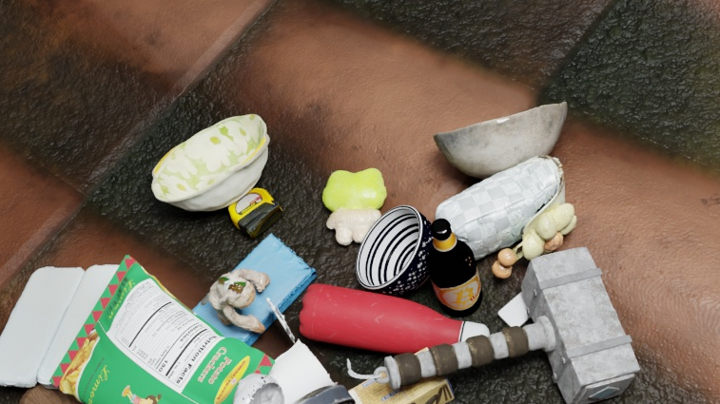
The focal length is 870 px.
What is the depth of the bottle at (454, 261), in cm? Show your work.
Opposite edges: (441, 218), (462, 317)
Physical size across the line of sight: about 12.3 cm
Apparent size = sqrt((462 - 441)^2 + (317 - 218)^2) = 101 px
Distance from the camera = focal length * physical size / apparent size = 870 * 12.3 / 101 = 106.0 cm
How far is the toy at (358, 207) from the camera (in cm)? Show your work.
Opposite edges: (344, 170), (344, 246)
Physical size across the line of sight: about 10.6 cm
Apparent size = 246 - 170 = 76 px
Distance from the camera = focal length * physical size / apparent size = 870 * 10.6 / 76 = 121.3 cm
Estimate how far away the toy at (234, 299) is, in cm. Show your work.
Opposite edges: (250, 269), (250, 331)
Physical size across the line of sight: about 7.9 cm
Apparent size = 331 - 269 = 62 px
Distance from the camera = focal length * physical size / apparent size = 870 * 7.9 / 62 = 110.9 cm
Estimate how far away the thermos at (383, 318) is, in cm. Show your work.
Opposite edges: (301, 300), (489, 332)
Physical size across the line of sight: about 24.2 cm
Apparent size = sqrt((489 - 301)^2 + (332 - 300)^2) = 191 px
Distance from the camera = focal length * physical size / apparent size = 870 * 24.2 / 191 = 110.2 cm
